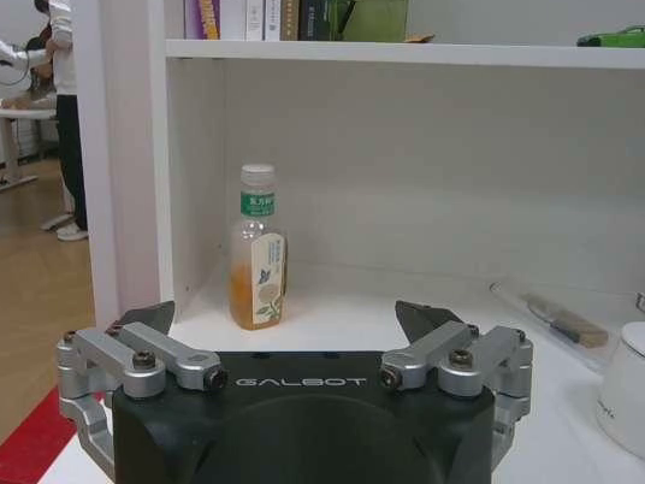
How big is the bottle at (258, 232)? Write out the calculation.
True size ≈ 20.7 cm
Opposite edges: (258, 164), (258, 329)
Apparent size = 329 − 164 = 165 px
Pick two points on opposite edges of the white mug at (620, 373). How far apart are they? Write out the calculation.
True size ≈ 9.8 cm
Opposite edges: (620, 334), (620, 444)
Apparent size = 444 − 334 = 110 px
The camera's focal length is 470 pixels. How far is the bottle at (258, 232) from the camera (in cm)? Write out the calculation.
Distance = focal length × true size / apparent size = 470 × 20.7 / 165 = 59.0 cm
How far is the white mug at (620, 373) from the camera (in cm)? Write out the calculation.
Distance = focal length × true size / apparent size = 470 × 9.8 / 110 = 41.9 cm
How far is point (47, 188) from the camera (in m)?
3.940
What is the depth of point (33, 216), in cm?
327.2
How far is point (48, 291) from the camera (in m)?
2.254
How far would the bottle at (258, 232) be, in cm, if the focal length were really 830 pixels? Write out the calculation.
Distance = focal length × true size / apparent size = 830 × 20.7 / 165 = 104.1 cm
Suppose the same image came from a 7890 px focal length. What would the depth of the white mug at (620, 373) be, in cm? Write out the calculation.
Distance = focal length × true size / apparent size = 7890 × 9.8 / 110 = 702.9 cm
